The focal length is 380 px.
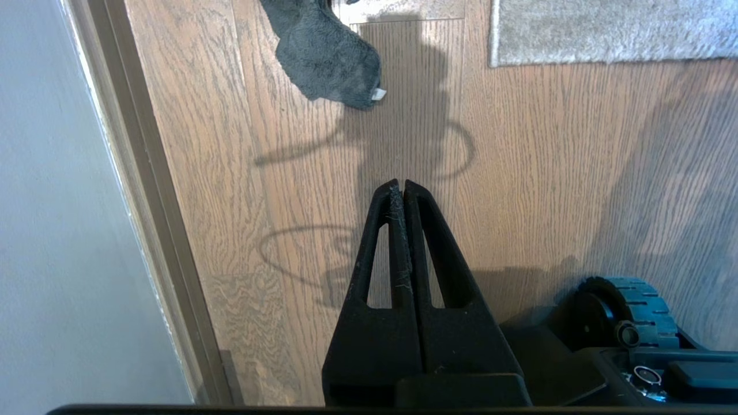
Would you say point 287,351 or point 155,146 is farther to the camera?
point 287,351

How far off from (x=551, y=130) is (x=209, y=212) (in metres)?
0.454

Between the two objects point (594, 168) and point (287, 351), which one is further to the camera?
point (287, 351)

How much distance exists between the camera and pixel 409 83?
43.9 centimetres

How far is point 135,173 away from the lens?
0.419 metres

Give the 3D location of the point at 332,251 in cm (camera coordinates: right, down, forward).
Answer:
(-5.2, 5.4, 53.3)

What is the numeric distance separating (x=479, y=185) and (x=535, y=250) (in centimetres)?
13.3

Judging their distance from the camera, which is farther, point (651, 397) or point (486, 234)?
point (486, 234)

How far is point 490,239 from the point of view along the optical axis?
0.525 metres

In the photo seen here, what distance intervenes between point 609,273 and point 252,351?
560mm

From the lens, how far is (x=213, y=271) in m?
0.545

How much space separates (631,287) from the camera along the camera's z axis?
46.7 cm

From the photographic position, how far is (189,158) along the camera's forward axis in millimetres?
474

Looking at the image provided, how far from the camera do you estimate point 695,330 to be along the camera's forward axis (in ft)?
1.926

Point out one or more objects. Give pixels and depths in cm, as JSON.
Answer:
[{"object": "skirting strip", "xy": [150, 189], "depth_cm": 44.2}]

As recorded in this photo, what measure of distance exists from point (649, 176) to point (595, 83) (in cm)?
15.1

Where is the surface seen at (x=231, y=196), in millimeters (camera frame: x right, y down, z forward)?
(-183, -23, 497)

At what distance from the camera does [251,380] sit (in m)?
0.633
